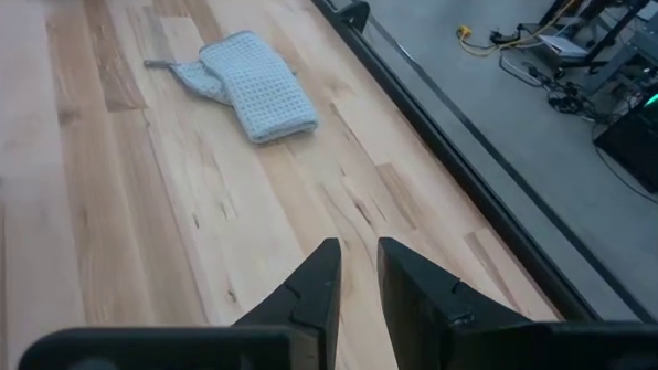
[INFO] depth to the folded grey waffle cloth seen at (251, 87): 41.0 centimeters.
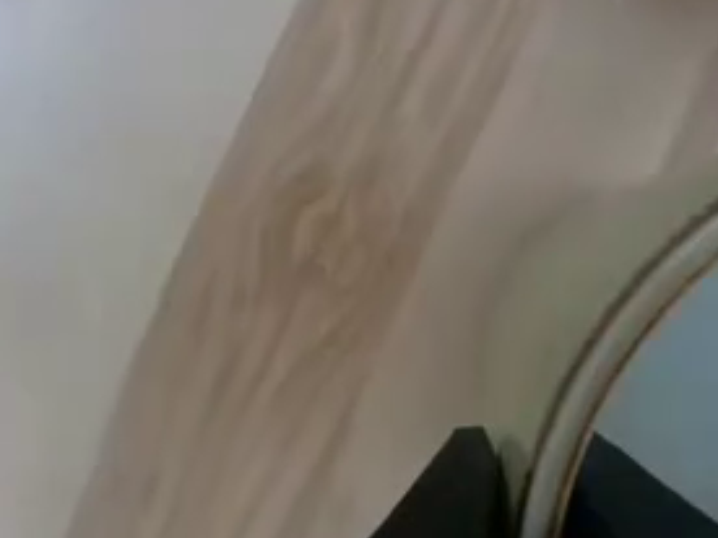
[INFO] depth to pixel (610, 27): 19.2 centimeters.
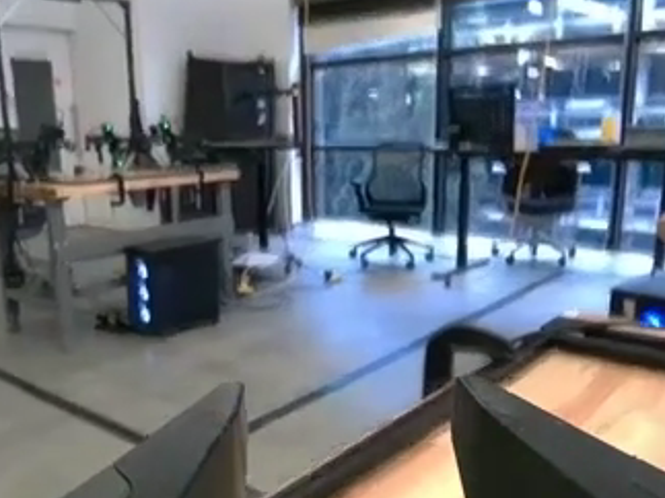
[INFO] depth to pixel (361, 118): 577.7 centimeters.
